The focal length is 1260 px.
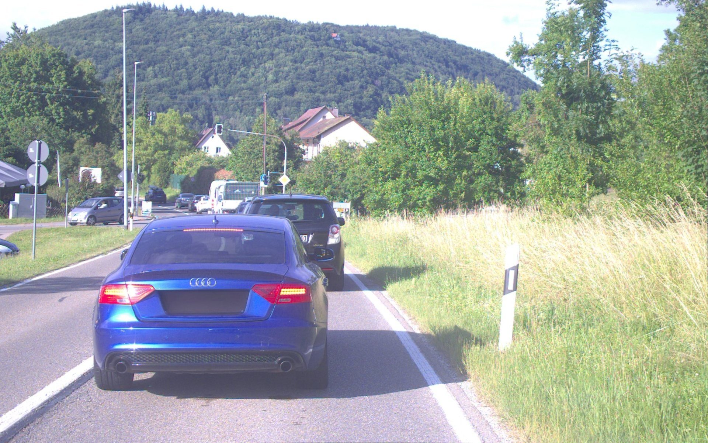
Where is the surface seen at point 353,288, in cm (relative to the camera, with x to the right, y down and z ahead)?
(4, 118, 2096)

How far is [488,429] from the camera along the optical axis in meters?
8.43

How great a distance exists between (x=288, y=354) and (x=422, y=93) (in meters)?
45.5

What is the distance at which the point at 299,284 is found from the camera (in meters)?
9.10

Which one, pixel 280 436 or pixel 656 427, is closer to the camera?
pixel 656 427

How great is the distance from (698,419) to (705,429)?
0.14 m

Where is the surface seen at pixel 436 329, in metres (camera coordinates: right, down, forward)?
(0.97, 1.26, 14.32)

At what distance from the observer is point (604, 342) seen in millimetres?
10332

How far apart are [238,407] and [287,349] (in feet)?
2.28

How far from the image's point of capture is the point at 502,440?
8.04m

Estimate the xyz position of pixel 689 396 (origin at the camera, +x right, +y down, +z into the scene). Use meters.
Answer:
(2.23, 1.17, 8.32)

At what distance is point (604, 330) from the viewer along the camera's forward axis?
40.2 feet

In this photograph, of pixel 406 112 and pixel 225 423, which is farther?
pixel 406 112

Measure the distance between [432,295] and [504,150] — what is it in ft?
156

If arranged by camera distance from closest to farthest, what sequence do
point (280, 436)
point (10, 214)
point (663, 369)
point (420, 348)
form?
point (280, 436) < point (663, 369) < point (420, 348) < point (10, 214)

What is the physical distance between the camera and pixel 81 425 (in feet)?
28.2

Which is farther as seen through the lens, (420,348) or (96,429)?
(420,348)

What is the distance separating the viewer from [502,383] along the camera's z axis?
9584mm

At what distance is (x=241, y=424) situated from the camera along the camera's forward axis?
28.3 feet

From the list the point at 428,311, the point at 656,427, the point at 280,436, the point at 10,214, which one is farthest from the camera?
the point at 10,214

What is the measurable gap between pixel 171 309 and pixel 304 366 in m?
1.05

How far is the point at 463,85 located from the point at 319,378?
45.4 m

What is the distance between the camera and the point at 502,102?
65842mm
